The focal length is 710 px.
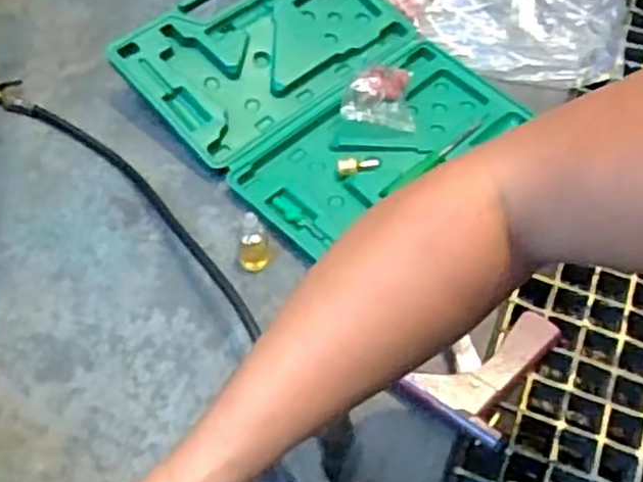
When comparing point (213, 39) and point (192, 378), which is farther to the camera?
point (213, 39)

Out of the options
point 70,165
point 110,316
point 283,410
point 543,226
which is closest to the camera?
point 543,226

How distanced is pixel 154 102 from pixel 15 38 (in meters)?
0.250

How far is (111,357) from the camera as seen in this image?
2.261 feet

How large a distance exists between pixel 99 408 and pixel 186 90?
375mm

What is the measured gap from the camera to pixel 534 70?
0.927m

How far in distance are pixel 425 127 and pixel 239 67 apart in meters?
0.235

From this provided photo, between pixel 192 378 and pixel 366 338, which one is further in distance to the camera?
pixel 192 378

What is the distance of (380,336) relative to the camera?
36.4cm

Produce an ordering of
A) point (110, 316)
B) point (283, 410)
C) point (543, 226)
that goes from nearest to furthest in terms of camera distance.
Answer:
point (543, 226), point (283, 410), point (110, 316)

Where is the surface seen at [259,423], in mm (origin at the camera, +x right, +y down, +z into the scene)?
(-32, 94, 368)

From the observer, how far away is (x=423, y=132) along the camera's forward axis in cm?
84.3

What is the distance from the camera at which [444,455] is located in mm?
628

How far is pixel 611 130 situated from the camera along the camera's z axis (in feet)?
1.016

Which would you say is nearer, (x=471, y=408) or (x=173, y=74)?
(x=471, y=408)

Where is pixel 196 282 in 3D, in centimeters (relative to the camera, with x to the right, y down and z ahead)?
(-12.6, 4.2, 73.5)

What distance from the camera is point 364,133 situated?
0.830 m

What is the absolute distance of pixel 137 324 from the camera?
0.709m

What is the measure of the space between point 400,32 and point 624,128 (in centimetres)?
67.0

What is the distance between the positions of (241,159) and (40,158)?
22.6cm

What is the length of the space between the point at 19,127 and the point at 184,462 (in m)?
0.605

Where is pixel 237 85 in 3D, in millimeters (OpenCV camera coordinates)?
(-99, -186, 864)

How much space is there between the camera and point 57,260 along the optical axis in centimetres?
74.5
